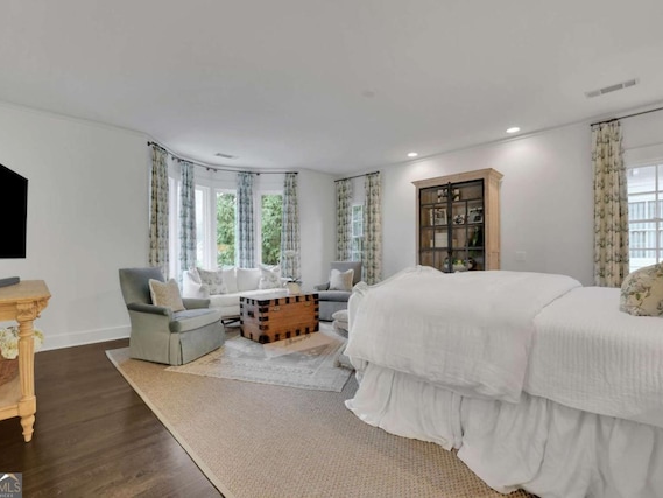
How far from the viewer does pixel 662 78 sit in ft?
10.6

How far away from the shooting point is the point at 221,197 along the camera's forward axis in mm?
6359

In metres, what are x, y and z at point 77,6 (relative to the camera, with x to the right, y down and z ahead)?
(-1.66, -1.58, 2.11)

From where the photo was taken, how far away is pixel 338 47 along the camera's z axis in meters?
2.59

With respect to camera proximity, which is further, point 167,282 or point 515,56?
point 167,282

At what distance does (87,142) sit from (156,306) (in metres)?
2.40

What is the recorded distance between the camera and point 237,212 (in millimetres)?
6299

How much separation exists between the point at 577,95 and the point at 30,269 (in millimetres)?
6223

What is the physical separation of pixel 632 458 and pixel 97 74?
4.41m

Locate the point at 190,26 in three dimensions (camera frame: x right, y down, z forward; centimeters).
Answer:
(-100, -157, 231)

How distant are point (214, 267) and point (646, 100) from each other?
6351 millimetres

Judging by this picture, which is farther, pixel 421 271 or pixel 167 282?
pixel 167 282

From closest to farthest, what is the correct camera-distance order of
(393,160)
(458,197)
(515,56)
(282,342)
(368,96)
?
(515,56) < (368,96) < (282,342) < (458,197) < (393,160)

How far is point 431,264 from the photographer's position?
17.2 ft

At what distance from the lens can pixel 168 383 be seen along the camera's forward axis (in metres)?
2.81

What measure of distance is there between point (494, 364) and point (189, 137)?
15.1 ft

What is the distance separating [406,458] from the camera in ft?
5.95

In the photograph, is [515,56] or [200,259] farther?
[200,259]

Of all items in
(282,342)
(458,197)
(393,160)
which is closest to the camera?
(282,342)

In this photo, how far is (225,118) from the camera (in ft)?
13.0

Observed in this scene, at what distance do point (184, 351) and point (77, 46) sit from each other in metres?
2.76

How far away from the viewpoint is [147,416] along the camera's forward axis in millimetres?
2265

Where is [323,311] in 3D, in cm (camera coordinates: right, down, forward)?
(-14, 101, 533)
